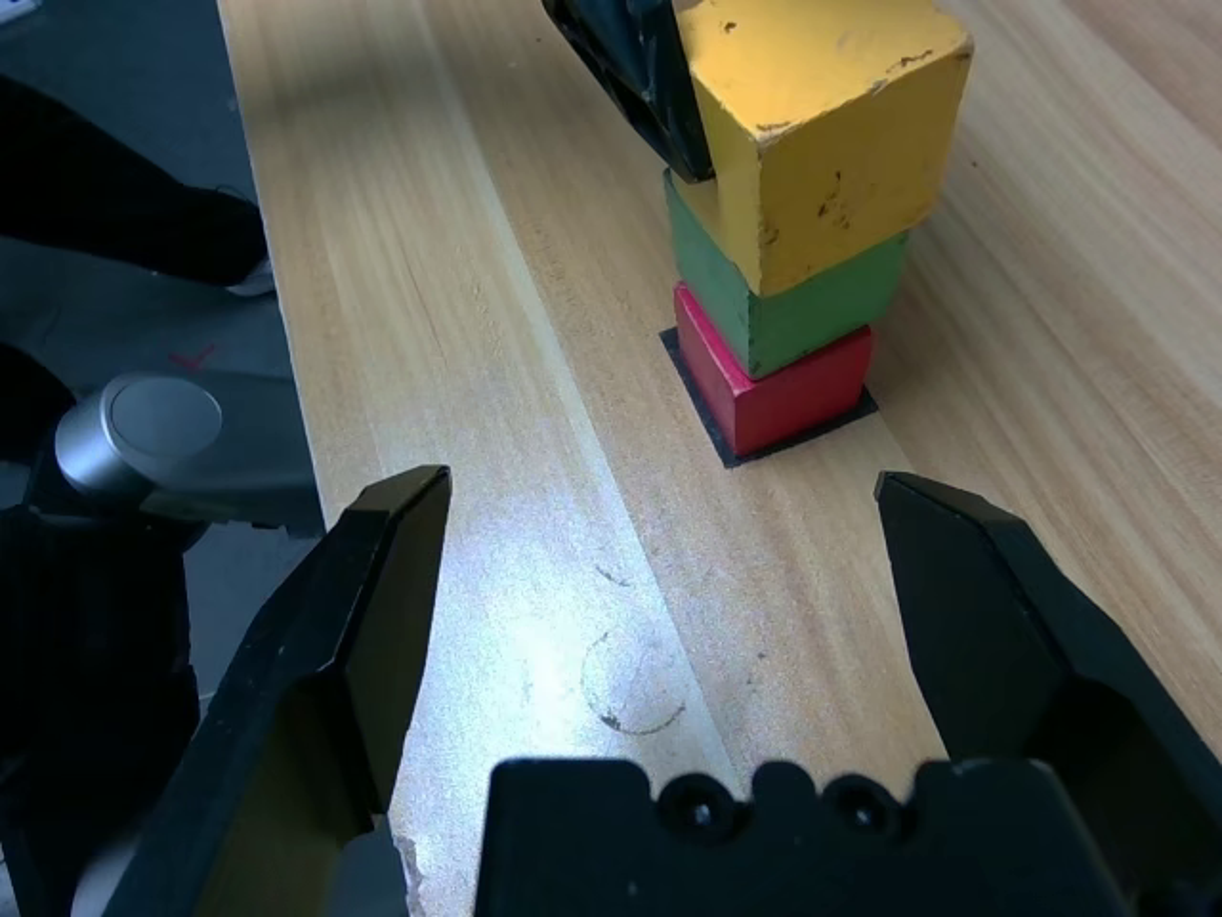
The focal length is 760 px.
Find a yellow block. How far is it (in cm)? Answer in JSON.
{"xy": [829, 96], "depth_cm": 12.5}
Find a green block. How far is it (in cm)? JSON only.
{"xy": [770, 333], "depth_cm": 17.3}
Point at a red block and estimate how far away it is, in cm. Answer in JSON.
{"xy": [760, 411], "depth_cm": 20.1}
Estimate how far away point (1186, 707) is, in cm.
17.6
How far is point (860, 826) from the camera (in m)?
0.060
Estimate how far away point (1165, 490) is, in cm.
19.7
